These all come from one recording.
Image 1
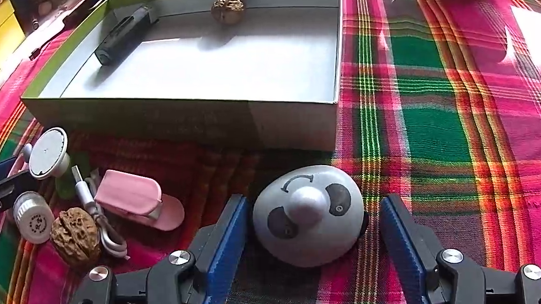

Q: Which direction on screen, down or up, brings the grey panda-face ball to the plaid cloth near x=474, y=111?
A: up
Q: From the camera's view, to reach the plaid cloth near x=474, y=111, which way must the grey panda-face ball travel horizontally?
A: right
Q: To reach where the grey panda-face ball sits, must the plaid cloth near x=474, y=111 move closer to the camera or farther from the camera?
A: closer
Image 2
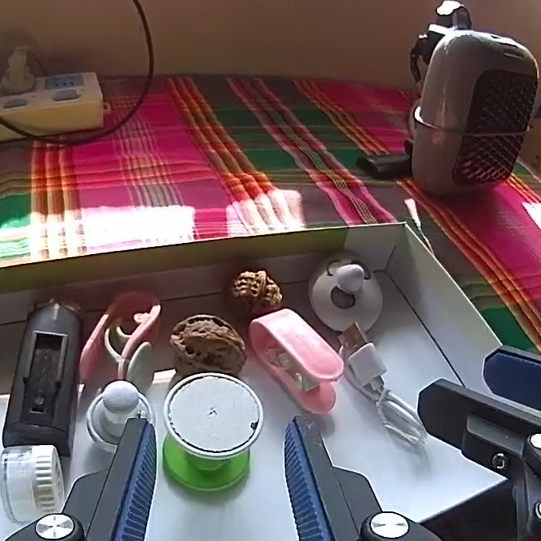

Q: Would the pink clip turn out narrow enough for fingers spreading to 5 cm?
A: Yes.
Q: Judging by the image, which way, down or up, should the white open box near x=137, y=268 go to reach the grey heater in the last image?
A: up
